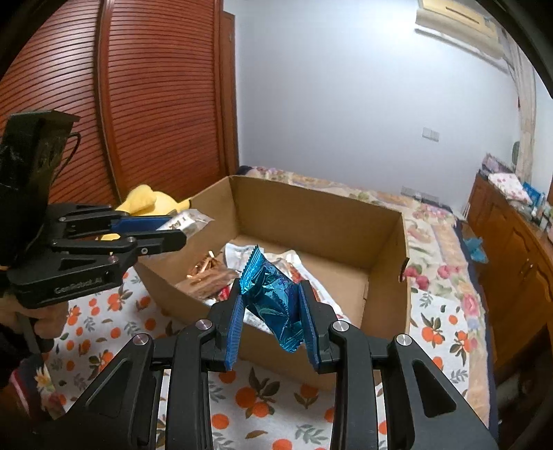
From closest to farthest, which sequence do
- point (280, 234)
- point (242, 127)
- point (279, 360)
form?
point (279, 360) < point (280, 234) < point (242, 127)

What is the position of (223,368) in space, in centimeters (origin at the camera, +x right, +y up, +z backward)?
(-1.7, -4.9, -6.3)

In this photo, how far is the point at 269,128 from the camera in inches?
79.83

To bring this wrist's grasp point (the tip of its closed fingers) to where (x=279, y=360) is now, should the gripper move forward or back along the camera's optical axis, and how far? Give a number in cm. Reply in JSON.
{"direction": "forward", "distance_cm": 3.9}

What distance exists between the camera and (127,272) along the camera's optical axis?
33.7 cm

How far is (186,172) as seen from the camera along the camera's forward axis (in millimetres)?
1029

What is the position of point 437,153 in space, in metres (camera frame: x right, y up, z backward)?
(1.496, 0.689, -1.394)

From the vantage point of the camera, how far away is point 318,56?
1400 mm

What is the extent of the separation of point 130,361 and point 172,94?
1.075 meters

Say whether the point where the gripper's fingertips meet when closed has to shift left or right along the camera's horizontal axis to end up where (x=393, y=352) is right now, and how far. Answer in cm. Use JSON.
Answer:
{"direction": "right", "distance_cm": 4.2}

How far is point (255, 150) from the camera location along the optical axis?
2234 millimetres

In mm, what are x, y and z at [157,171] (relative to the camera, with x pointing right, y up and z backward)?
(-521, 267, -854)

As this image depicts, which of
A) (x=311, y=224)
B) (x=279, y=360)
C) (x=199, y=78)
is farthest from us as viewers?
(x=199, y=78)

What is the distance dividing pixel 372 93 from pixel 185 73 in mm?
1499

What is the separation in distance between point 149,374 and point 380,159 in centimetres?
208.5

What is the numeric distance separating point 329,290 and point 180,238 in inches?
9.47

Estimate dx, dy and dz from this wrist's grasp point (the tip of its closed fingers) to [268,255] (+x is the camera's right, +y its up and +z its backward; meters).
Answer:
(-0.005, -0.008, -0.235)

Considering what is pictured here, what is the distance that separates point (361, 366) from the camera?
0.170 ft

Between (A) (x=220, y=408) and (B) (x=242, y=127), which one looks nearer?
(A) (x=220, y=408)

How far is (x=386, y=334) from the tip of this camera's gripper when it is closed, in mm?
127

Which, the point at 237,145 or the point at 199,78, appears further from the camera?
the point at 237,145

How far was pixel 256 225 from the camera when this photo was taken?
1.343 feet

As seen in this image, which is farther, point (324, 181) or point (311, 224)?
point (324, 181)

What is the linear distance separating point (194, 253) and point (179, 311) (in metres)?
0.122

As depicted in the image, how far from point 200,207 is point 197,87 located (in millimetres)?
945

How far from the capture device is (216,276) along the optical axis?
0.302 meters

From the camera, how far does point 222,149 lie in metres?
1.230
